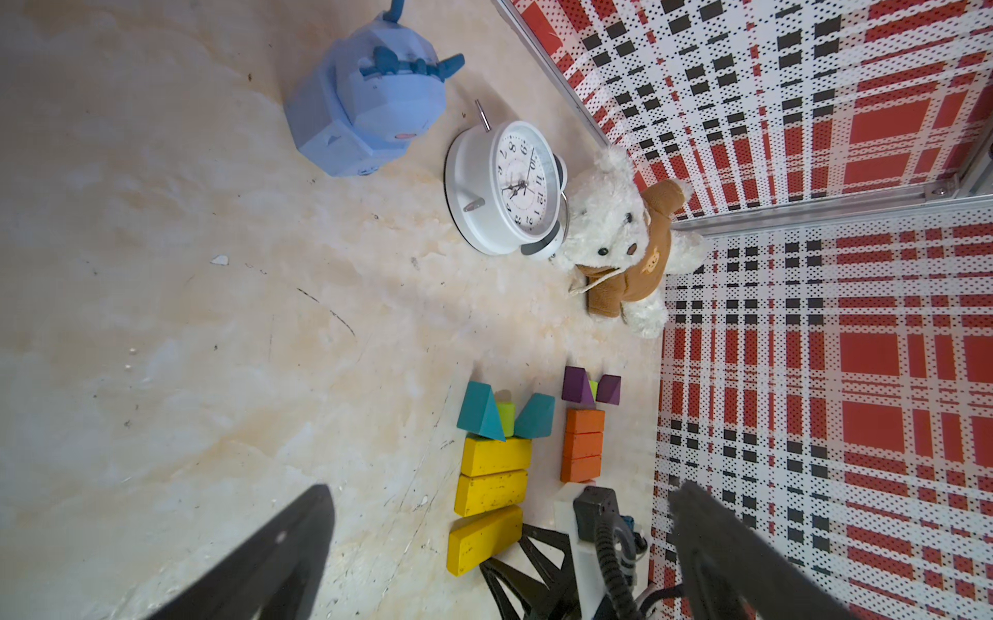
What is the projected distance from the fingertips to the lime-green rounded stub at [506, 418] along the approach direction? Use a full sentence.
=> The axial distance from the jaws to the lime-green rounded stub at [506, 418] is 0.204 m.
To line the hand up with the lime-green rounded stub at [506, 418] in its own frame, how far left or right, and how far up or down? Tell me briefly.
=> It's 0.006 m to the right and 0.164 m down.
